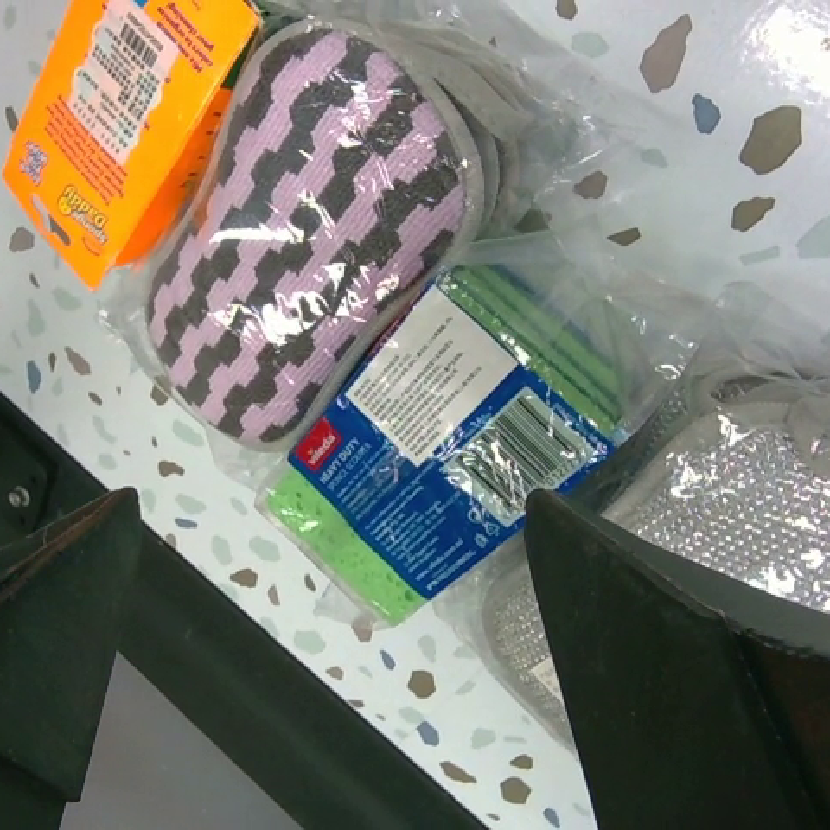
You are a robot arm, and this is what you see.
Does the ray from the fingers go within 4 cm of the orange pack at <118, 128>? no
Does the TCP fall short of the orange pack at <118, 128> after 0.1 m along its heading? yes
